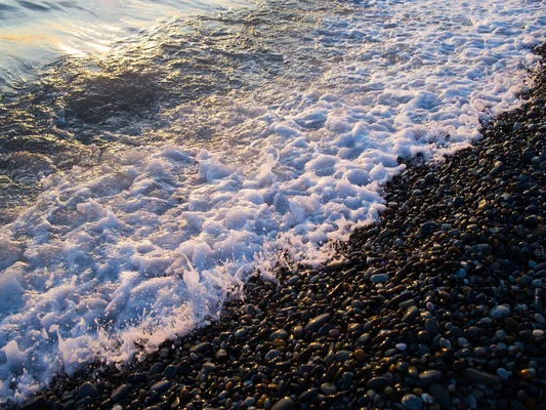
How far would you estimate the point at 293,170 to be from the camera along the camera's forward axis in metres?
6.06

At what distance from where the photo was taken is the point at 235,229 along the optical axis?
16.9 ft

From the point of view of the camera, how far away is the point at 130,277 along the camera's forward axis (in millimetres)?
4643

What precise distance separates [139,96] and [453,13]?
804cm

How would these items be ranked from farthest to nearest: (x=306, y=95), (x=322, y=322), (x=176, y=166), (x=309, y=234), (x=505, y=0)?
(x=505, y=0) → (x=306, y=95) → (x=176, y=166) → (x=309, y=234) → (x=322, y=322)

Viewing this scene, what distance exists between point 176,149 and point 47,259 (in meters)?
2.38

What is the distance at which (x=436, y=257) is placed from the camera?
3.85m

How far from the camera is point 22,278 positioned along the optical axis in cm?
469

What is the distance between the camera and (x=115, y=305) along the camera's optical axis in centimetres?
436

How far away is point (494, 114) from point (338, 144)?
2406mm

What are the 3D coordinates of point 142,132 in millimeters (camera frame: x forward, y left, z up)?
(6895, 2011, 1118)

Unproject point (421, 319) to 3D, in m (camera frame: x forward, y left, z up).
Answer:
(3.33, -1.13, -0.87)

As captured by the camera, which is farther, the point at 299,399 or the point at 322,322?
the point at 322,322

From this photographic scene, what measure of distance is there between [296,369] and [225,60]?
7.04 meters

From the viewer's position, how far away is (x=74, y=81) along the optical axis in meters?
8.09

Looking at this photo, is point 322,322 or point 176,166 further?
point 176,166

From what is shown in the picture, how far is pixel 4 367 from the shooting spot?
3906 millimetres

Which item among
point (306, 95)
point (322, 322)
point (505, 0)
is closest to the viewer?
point (322, 322)

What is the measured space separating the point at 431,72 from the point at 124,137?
5.66m

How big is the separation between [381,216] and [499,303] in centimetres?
185

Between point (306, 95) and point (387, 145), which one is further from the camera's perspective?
point (306, 95)

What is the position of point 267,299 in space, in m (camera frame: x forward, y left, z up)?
(4.22, 0.05, -0.91)

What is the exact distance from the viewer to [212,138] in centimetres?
674
